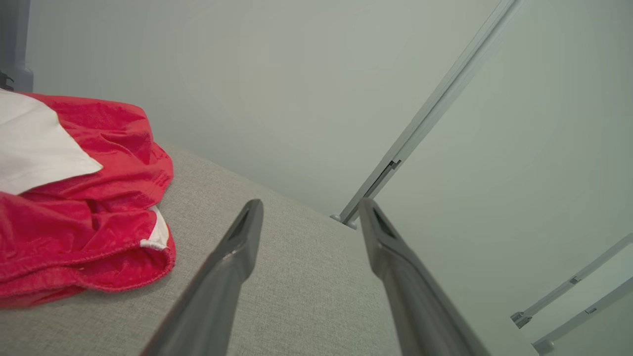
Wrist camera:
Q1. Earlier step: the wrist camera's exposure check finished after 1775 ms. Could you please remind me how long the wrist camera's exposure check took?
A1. The exposure check took 1775 ms.

Q2. Work out how far the spot at 144,183 is from the camera's viewpoint. Give it in inches. Answer in a sentence.
A2. In camera coordinates, the spot at 144,183 has a depth of 10.3 inches.

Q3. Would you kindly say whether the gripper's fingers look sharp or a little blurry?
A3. A little blurry.

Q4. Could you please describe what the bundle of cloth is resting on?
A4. The cloth is resting on a grey, textured surface.

Q5. Which of these two is further from the camera: the point at pixel 78,208, the spot at 318,124? Answer in a sentence.
A5. Checking the point at pixel 78,208 against the spot at 318,124, the farther from the camera turns out to be the spot at 318,124.

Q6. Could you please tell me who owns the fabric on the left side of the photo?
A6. Sorry, the photo can't show that.

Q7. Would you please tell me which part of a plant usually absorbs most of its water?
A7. A plant usually absorbs most of its water through its roots.

